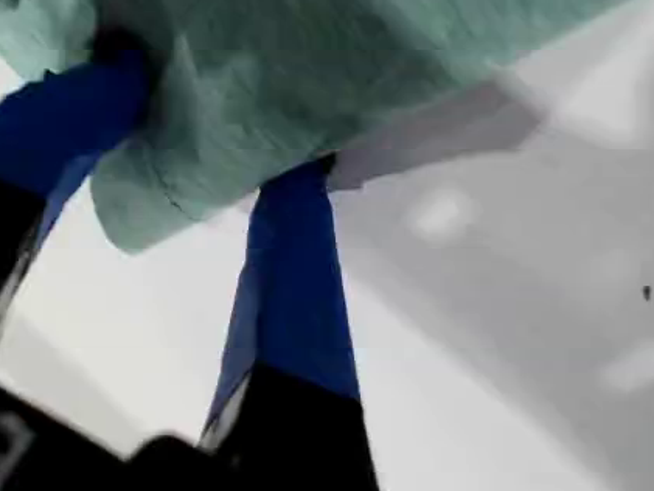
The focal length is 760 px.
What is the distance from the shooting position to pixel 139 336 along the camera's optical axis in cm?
20.4

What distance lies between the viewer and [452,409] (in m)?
0.174

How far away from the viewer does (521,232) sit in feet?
0.459

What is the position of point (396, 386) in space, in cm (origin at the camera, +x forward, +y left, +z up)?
(17.5, -1.5, -3.1)

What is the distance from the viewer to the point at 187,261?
0.594ft

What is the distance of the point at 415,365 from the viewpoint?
17.0 cm

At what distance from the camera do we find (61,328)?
0.217 m

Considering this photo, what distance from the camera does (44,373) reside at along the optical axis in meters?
0.237

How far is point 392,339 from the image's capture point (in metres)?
0.168

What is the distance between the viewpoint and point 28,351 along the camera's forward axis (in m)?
0.233
